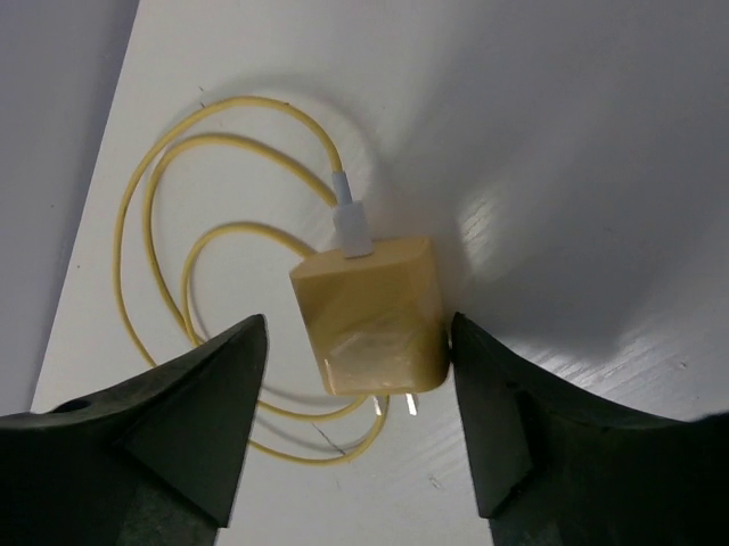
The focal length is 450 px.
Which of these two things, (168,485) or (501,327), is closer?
(168,485)

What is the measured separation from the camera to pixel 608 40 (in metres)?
0.102

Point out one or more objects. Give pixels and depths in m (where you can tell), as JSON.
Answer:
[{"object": "plug", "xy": [370, 313], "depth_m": 0.125}, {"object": "pale cable", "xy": [149, 205]}, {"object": "prongs", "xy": [411, 404], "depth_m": 0.171}]

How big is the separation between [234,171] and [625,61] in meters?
0.126

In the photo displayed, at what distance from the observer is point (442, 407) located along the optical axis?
0.543ft

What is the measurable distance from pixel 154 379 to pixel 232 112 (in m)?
0.099

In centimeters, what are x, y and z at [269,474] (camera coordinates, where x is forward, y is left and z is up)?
(23.4, 5.5, -10.7)

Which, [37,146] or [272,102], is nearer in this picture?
[272,102]

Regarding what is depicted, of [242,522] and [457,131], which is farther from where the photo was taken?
[242,522]

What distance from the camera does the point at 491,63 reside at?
114 mm

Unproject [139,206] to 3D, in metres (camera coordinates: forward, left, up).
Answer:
(0.193, 0.102, 0.028)

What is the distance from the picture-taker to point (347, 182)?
14.3 cm

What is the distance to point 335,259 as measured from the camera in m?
0.139

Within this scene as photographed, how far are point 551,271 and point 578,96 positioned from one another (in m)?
0.047

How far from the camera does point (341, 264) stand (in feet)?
0.429

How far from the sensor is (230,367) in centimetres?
11.3

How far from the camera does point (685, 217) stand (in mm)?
109
